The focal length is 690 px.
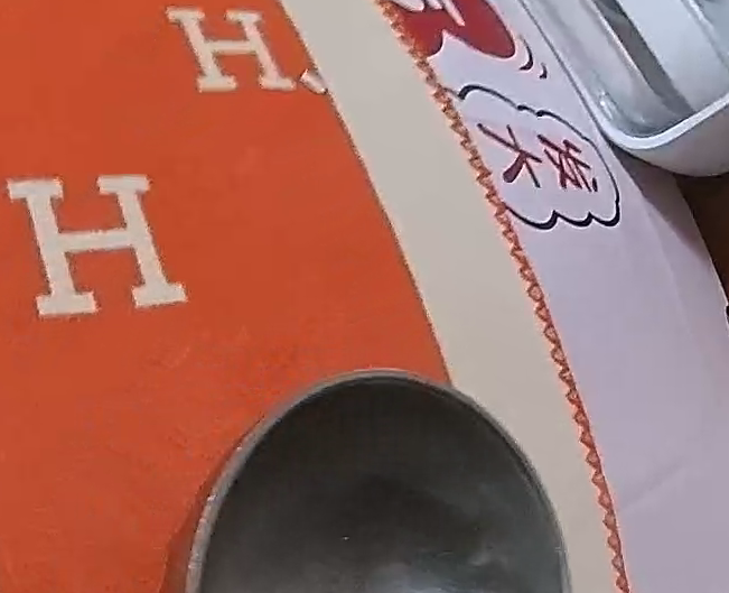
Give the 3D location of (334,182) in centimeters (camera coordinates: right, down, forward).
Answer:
(-1.0, -4.3, 26.1)

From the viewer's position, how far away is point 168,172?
8.51 inches

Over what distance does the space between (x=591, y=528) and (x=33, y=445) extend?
0.229 meters

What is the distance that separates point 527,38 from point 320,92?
242 millimetres

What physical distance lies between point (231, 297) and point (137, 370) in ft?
0.135

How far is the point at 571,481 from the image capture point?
0.279m

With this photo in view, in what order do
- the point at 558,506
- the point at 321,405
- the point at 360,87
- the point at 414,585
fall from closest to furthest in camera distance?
1. the point at 321,405
2. the point at 414,585
3. the point at 558,506
4. the point at 360,87

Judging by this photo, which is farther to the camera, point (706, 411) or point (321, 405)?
point (706, 411)

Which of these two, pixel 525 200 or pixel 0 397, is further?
pixel 525 200

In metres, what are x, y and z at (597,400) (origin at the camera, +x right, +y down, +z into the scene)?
(0.113, 0.043, 0.315)

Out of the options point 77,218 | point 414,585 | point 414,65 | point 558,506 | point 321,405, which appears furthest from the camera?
point 414,65

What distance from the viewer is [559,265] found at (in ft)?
1.113

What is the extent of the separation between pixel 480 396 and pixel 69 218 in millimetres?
160

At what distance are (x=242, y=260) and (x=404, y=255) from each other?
0.073m

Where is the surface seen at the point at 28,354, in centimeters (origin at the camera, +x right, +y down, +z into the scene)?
(-8.6, 1.3, 16.2)

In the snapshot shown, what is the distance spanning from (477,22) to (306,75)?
0.186 metres

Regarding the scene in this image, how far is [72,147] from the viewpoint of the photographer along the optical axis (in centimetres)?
19.9

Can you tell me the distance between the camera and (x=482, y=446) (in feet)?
0.564

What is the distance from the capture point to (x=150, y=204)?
0.206 metres

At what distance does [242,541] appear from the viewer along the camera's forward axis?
13.1cm

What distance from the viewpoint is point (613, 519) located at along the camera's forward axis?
0.290 m

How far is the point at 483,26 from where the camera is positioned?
419 millimetres
